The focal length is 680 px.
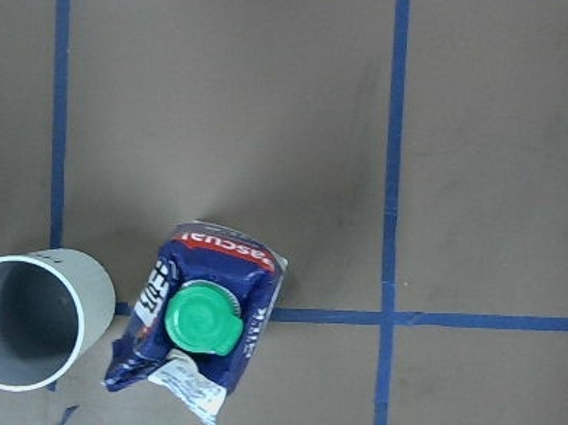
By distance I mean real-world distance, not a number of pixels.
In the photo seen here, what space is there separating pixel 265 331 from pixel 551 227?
219 mm

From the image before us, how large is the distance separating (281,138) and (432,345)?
0.187 metres

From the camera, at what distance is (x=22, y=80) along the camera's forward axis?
487mm

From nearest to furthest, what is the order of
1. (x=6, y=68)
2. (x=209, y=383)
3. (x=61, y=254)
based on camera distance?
(x=209, y=383)
(x=61, y=254)
(x=6, y=68)

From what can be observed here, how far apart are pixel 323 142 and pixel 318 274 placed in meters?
0.096

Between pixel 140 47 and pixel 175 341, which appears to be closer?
pixel 175 341

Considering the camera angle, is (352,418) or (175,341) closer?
(175,341)

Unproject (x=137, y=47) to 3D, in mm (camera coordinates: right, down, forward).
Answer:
(-105, -119, 487)

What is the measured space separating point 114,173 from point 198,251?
0.197 metres

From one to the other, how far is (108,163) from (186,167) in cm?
5.7

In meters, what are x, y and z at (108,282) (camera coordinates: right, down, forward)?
(-0.127, 0.050, 0.482)

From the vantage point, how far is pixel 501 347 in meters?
0.496

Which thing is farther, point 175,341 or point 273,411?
point 273,411

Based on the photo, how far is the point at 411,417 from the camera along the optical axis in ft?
1.632

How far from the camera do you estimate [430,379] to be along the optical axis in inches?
19.55

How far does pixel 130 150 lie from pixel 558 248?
1.041ft

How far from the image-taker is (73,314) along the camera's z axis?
0.493 m

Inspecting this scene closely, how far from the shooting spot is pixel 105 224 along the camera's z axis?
1.612 ft

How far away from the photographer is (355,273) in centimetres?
49.4

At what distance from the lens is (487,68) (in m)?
0.489

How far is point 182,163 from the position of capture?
490 millimetres

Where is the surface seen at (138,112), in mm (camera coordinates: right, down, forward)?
(-105, -73, 488)

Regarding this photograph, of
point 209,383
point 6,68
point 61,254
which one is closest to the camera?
point 209,383
